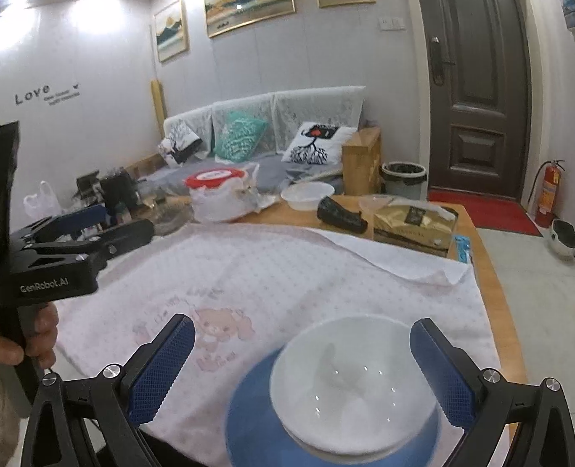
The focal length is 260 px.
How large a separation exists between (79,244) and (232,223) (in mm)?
515

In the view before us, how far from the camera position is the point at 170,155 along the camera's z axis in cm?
201.8

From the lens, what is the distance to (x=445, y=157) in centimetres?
167.1

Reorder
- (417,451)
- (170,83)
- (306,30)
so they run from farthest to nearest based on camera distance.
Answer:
(170,83)
(306,30)
(417,451)

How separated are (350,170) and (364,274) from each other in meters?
0.792

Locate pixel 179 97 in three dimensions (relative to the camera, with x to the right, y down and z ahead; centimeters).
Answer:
(-103.2, -129.1, 205.9)

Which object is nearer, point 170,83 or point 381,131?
point 381,131

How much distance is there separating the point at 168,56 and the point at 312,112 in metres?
1.625

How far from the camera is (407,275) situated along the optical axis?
1.265 ft

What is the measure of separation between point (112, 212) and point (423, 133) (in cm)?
180.8

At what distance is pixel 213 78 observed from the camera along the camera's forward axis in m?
1.856

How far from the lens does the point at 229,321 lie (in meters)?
0.365

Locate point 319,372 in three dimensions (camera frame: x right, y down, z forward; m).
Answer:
(0.026, 0.116, 0.194)

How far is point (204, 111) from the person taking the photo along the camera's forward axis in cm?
192.8

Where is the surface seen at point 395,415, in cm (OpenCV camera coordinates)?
(7.7, 13.2, 14.2)

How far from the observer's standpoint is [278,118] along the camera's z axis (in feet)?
5.631

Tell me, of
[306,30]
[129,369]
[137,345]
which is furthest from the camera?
[306,30]

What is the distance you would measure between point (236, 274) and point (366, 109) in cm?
156.8

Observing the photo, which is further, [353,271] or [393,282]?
[353,271]

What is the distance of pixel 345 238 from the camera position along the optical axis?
50.0 centimetres

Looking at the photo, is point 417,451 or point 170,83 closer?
point 417,451

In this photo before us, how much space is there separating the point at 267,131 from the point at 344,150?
0.883m

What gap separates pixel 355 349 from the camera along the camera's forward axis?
0.200m
